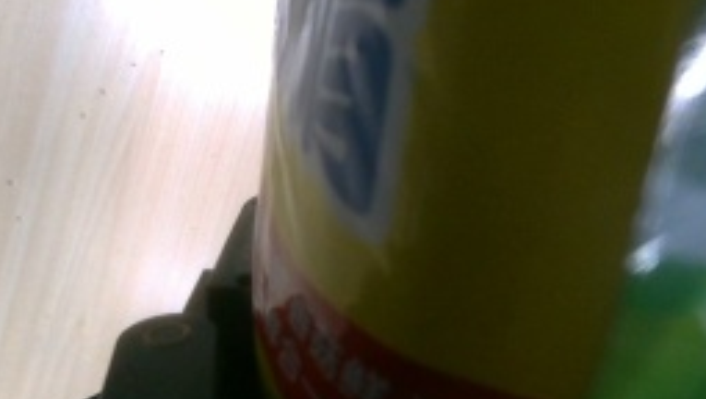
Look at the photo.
Q1. How far off is the bag at (x=483, y=139) from the spot at (x=26, y=286) in meters? No need to be exact. Just the number.
A1. 0.26

Q2. Could you tell me how far apart the spot at (x=566, y=308) and the spot at (x=214, y=112) really are in meters? No need to be exact. Just the number.
A2. 0.33

Q3. Camera distance of the bag at (x=483, y=139) in meters? No need to be exact. Just the number.
A3. 0.05

Q4. How far off is the spot at (x=566, y=308) from whoever took this picture in meters? No need to be exact. Just the number.
A4. 0.05

Q5. Depth reading at the spot at (x=159, y=101) in meters? No need to be exact. Just the number.
A5. 0.30

Q6. closer one? the spot at (x=26, y=286) / the spot at (x=214, y=112)
A6. spot at (x=26, y=286)

Q7. Between the spot at (x=591, y=198) and the spot at (x=95, y=153), which is further from where the shot was taken?
A7. spot at (x=95, y=153)

Q8. Where along the depth axis is the spot at (x=112, y=6), counting from the camera in meters? No need to be exact. Just the number.
A8. 0.24

